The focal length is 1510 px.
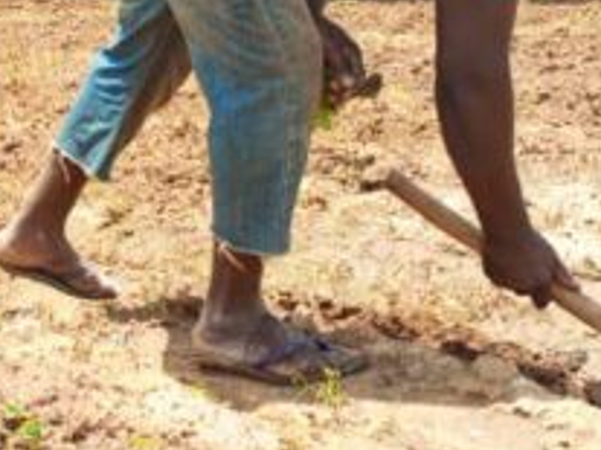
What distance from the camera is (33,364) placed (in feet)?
11.0

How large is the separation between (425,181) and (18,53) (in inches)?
169

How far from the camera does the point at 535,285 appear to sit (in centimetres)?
312

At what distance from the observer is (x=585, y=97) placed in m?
7.81

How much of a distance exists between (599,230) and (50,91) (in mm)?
3414

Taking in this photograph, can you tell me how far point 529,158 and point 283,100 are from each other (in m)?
3.38

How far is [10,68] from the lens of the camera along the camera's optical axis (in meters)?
8.53

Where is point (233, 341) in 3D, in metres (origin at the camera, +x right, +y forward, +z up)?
(-0.15, 3.30, -0.25)

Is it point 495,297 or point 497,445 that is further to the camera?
point 495,297

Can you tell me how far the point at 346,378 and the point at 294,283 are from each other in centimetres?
73

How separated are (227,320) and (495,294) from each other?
1.10 m

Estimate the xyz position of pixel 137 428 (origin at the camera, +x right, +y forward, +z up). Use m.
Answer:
(-0.32, 3.04, -0.40)

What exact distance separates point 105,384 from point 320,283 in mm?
1021

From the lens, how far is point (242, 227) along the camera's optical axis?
10.3 ft

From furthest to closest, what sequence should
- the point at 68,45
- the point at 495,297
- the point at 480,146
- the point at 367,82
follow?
1. the point at 68,45
2. the point at 495,297
3. the point at 367,82
4. the point at 480,146

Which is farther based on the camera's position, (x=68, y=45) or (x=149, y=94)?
(x=68, y=45)

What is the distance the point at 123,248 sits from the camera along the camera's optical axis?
449 centimetres

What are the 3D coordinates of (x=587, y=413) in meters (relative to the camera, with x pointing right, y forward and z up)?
(0.58, 3.33, -0.39)

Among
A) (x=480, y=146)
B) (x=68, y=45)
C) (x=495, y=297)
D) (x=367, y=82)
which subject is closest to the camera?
(x=480, y=146)

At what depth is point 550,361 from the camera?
370 cm

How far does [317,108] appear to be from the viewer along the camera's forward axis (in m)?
3.29

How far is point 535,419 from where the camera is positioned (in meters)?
3.31

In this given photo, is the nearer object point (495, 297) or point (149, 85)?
point (149, 85)
